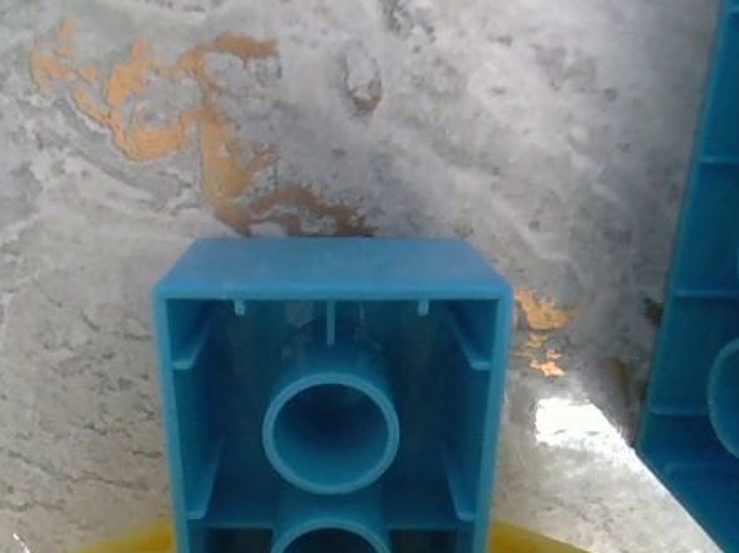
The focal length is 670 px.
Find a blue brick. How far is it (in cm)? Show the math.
Location: (335, 369)
Edge pixels: (171, 473), (492, 473)
Apparent size = 492 − 171 = 321 px
True size ≈ 3.0 cm
Depth = focal length × true size / apparent size = 670 × 3.0 / 321 = 6.3 cm
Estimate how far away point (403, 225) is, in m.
0.080
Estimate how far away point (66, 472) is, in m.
0.090
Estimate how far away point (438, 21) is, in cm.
7.3
